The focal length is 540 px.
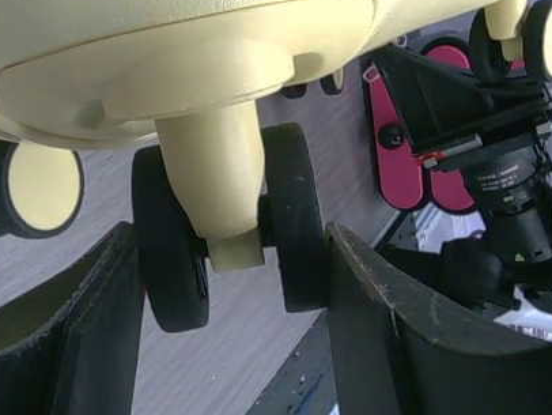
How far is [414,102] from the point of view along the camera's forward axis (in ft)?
1.322

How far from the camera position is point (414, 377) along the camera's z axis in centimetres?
7.1

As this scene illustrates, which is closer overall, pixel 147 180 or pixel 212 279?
pixel 147 180

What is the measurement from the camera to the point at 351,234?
0.437 ft

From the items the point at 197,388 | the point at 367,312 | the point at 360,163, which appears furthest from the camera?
the point at 360,163

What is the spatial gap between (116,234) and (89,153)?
214 millimetres

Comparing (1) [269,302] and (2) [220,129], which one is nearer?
(2) [220,129]

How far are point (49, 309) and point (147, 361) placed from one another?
311 millimetres

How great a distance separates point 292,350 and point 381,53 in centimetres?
28.9

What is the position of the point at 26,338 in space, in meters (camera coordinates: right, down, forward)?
(-0.033, 0.017, 0.069)

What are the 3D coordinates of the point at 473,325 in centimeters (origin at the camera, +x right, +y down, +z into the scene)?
(2.8, 1.7, 7.9)

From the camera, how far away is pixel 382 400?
85 mm

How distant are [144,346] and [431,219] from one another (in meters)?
0.517

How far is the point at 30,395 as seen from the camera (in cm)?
6.2

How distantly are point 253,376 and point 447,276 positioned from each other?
0.796 ft

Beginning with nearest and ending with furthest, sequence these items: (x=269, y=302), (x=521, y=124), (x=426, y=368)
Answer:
(x=426, y=368), (x=521, y=124), (x=269, y=302)

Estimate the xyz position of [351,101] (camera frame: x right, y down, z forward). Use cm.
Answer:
(8.3, -11.8, 59.3)

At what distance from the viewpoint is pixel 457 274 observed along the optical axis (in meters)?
0.580

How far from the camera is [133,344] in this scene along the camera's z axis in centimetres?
12.4

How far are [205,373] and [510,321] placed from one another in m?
0.326

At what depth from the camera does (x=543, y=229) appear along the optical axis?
0.420 meters

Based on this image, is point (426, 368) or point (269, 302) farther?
point (269, 302)

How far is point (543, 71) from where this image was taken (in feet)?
1.152
